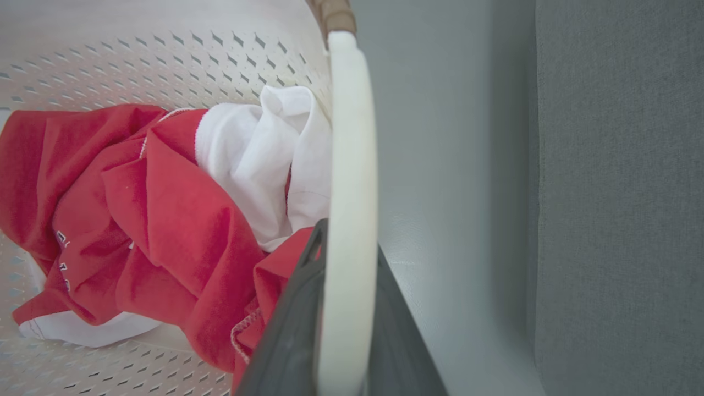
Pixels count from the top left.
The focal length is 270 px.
Which is farther away in this picture, point (400, 96) or point (61, 303)? Point (400, 96)
Estimate how far from the lens point (57, 251) is. A rough figure will do. 7 inches
I'd like to know the distance between point (248, 198) and point (103, 336). A rough figure will do. 6 inches
How far from the camera would you say point (103, 336) is? A rough figure will do. 7 inches
For this image, determine the depth of point (248, 198). A rough figure will do. 6 inches
Along the viewing direction, how far away is point (106, 289)? A rough figure will do. 7 inches
